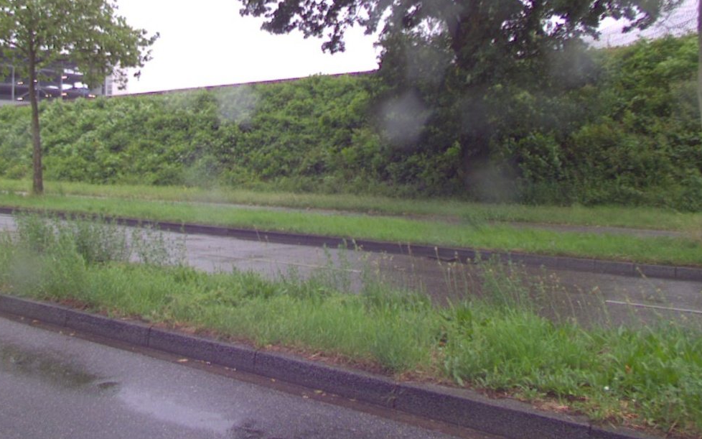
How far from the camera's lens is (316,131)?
33.2m

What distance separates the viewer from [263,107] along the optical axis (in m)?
37.2

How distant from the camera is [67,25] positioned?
2022 cm

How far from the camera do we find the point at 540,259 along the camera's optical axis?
12.0m

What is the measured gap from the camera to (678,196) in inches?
893

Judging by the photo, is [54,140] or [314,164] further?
[54,140]

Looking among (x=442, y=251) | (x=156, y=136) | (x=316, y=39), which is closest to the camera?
(x=442, y=251)

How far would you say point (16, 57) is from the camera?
23892mm

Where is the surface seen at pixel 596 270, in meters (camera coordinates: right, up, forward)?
(3.51, -0.68, 11.61)

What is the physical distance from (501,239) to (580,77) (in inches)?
354

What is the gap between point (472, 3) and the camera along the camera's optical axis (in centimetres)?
2335

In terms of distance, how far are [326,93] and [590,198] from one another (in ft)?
52.1

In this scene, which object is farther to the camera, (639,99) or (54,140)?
(54,140)

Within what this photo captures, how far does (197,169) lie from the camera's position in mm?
33160

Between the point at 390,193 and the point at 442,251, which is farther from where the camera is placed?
the point at 390,193

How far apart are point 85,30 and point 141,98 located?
91.9 feet

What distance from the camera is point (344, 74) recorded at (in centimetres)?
3611

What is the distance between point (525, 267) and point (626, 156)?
47.5ft

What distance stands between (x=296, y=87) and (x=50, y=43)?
17898mm

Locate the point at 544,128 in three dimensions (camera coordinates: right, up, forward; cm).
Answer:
(678, 324, 2734)

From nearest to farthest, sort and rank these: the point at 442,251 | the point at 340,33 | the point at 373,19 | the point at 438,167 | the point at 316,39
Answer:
the point at 442,251
the point at 373,19
the point at 340,33
the point at 316,39
the point at 438,167

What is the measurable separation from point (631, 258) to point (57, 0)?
1653 cm

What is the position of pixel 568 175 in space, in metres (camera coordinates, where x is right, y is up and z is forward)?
(6.90, 1.47, 25.03)
